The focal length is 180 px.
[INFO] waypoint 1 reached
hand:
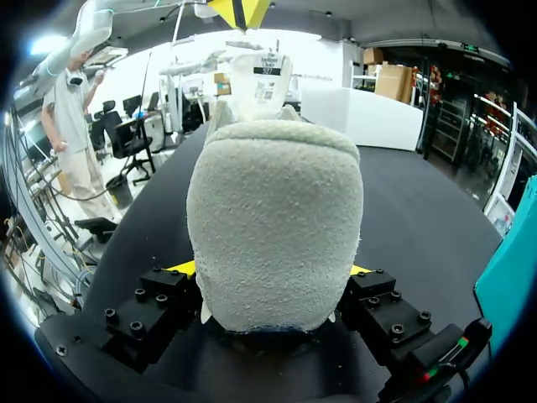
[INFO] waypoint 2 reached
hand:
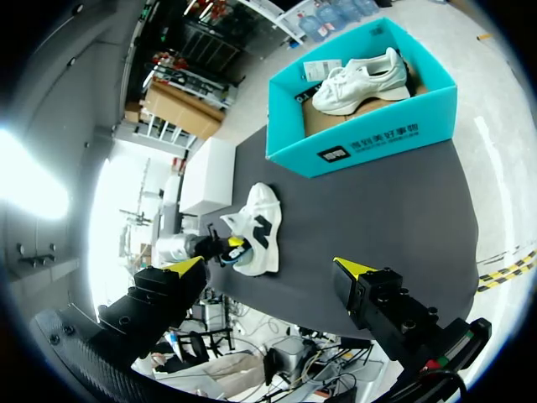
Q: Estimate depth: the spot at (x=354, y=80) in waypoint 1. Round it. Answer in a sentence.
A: The distance between the lens and the spot at (x=354, y=80) in waypoint 1 is 3.6 metres.
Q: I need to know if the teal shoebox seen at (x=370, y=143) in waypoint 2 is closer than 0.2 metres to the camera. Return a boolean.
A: false
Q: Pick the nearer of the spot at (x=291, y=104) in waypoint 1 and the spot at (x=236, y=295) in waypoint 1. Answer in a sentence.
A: Measured from the camera, the closer of the spot at (x=291, y=104) in waypoint 1 and the spot at (x=236, y=295) in waypoint 1 is the spot at (x=236, y=295) in waypoint 1.
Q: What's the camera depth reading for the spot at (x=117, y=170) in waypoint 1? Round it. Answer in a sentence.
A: Measured from the camera, the spot at (x=117, y=170) in waypoint 1 is 1.9 metres away.
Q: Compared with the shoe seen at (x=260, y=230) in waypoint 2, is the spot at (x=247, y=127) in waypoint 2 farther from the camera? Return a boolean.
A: true
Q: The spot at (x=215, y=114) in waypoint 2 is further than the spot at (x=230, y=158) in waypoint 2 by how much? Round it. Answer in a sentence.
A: How much farther the spot at (x=215, y=114) in waypoint 2 is than the spot at (x=230, y=158) in waypoint 2 from the camera: 2.4 metres.
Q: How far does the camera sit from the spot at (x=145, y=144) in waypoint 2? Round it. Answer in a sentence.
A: From where the picture was taken, the spot at (x=145, y=144) in waypoint 2 is about 4.0 metres away.
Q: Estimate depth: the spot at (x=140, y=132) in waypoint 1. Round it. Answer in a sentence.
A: Along the camera's viewing axis, the spot at (x=140, y=132) in waypoint 1 is 1.7 metres out.
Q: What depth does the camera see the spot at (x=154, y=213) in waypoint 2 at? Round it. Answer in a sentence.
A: The distance between the lens and the spot at (x=154, y=213) in waypoint 2 is 3.7 metres.
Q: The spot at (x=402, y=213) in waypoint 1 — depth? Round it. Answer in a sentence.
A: Measured from the camera, the spot at (x=402, y=213) in waypoint 1 is 0.2 metres away.
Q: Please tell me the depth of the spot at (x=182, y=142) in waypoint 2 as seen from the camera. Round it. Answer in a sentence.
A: The spot at (x=182, y=142) in waypoint 2 has a depth from the camera of 4.6 metres.
